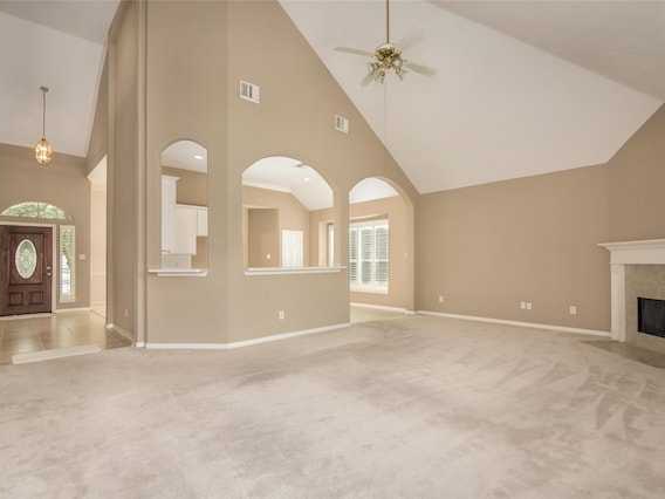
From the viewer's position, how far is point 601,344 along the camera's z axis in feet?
15.1

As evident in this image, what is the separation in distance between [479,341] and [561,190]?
9.46 feet

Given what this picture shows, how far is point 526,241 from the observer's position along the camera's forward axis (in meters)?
6.01

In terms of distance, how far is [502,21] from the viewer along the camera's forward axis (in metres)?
3.80

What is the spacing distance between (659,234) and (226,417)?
224 inches

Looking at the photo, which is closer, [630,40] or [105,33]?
[630,40]

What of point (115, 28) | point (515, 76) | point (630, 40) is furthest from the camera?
point (115, 28)

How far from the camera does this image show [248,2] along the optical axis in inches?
195

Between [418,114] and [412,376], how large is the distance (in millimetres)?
4407

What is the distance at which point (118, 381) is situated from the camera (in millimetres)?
3461

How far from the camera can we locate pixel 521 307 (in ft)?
19.9

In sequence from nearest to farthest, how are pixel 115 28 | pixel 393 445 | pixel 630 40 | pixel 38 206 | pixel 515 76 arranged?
pixel 393 445 → pixel 630 40 → pixel 515 76 → pixel 115 28 → pixel 38 206

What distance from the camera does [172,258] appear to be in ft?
22.3

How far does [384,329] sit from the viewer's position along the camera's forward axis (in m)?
5.86

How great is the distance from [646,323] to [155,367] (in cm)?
615

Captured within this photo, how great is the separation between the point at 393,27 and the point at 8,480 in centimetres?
593

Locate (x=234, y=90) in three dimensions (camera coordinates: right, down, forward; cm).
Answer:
(-131, -214, 482)

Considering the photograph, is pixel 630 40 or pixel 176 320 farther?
pixel 176 320

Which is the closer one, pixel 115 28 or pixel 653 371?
pixel 653 371

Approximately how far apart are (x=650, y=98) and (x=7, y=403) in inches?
297

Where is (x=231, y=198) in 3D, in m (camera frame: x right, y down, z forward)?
(-1.33, -0.67, 4.72)

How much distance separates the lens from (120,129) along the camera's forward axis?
226 inches

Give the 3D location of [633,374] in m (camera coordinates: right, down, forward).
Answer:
(3.03, 1.25, 3.42)
